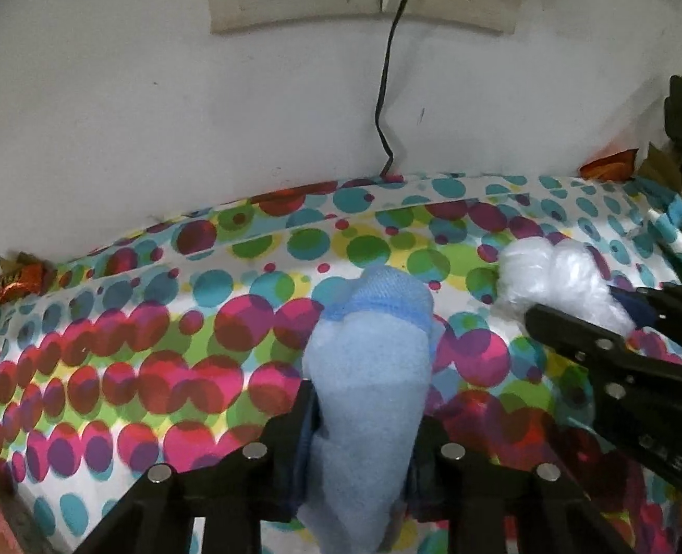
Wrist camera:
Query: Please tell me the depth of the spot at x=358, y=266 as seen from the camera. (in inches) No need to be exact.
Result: 7
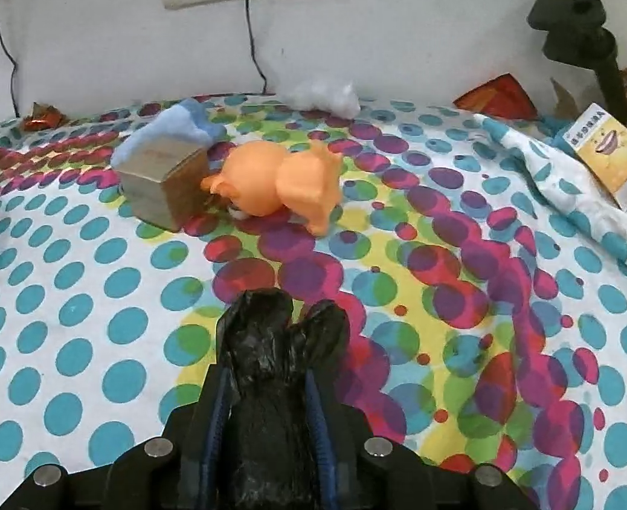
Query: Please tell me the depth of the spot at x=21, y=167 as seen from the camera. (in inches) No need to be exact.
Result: 13
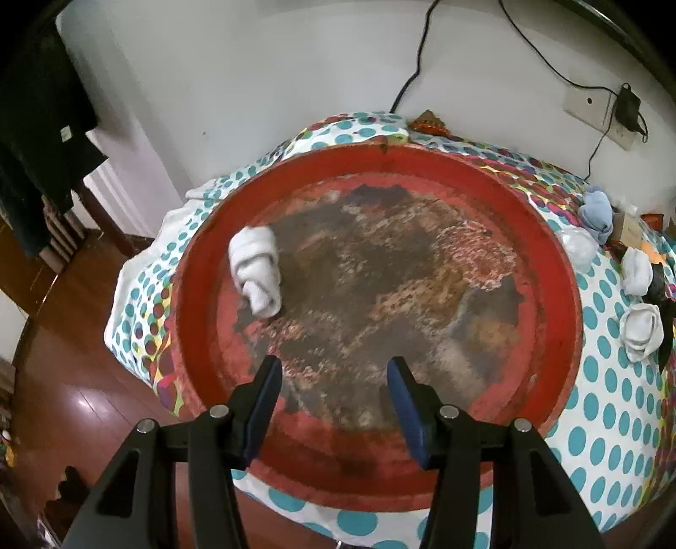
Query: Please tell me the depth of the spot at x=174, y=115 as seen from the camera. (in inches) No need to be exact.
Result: 18
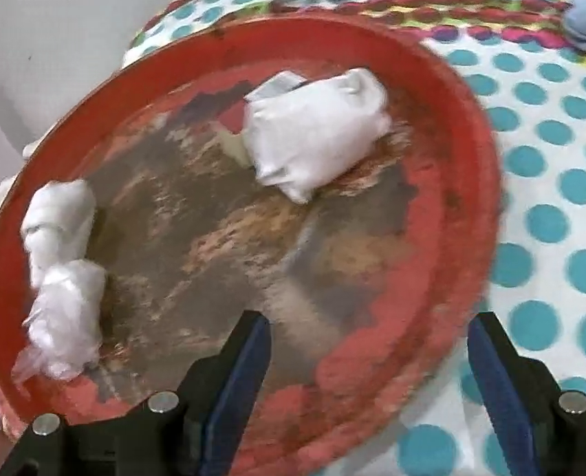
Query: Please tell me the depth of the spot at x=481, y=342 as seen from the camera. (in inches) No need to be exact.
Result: 4
